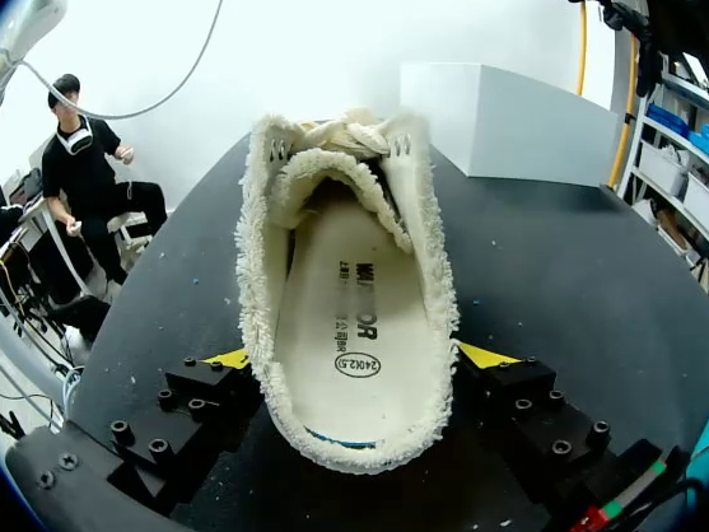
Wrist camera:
I'd like the distance from the camera to the insole located at (350, 320).
A. 111 millimeters B. 68 millimeters C. 42 millimeters
A
What's the distance between the insole located at (350, 320) and point (561, 237)?
A. 224 millimeters B. 477 millimeters C. 327 millimeters D. 153 millimeters
A
Is point (561, 237) nearer the camera than point (315, 278), or is it the reverse?
A. point (561, 237) B. point (315, 278)
B
Checking: how far is point (315, 278) from point (544, 173)?
A. 351 millimeters B. 190 millimeters
A
How far is point (332, 77) from me, looking through this camera?
A. 771 millimeters B. 1151 millimeters
B
